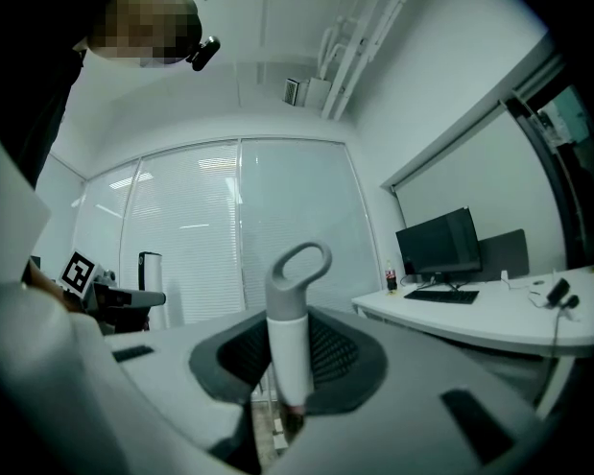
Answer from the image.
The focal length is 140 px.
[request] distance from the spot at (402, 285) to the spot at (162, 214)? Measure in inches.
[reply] Around 81.5in.
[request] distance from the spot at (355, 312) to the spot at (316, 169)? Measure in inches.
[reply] Around 51.5in.
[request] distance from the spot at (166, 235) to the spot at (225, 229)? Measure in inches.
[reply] Around 19.8in.
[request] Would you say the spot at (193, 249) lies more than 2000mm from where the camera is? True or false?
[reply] False
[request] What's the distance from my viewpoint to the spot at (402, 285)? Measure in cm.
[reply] I'd say 101.3cm.
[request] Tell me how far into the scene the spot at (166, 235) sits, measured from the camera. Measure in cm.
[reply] I'd estimate 91.5cm.
